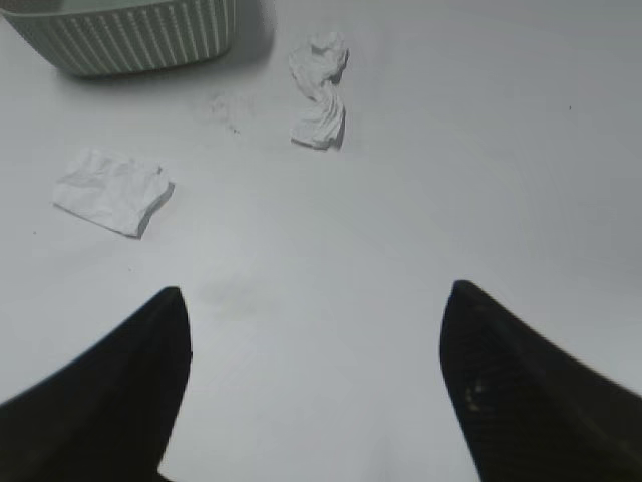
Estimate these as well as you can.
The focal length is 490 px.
Is the camera more than 50 millimeters away from point column 539, row 348?
(1) Yes
(2) No
(1)
Work out how far point column 385, row 265 is from the camera's viewpoint.
(1) 747 millimeters
(2) 1349 millimeters
(3) 414 millimeters
(3)
I'd like the distance from the camera to the basket at column 131, row 41.
(1) 224 millimeters
(2) 428 millimeters
(2)
Find the depth of point column 25, row 69.
(1) 241 millimeters
(2) 477 millimeters
(3) 122 millimeters
(4) 944 millimeters
(2)
please estimate depth for point column 623, row 278
(1) 211 millimeters
(2) 416 millimeters
(3) 585 millimeters
(4) 296 millimeters
(2)
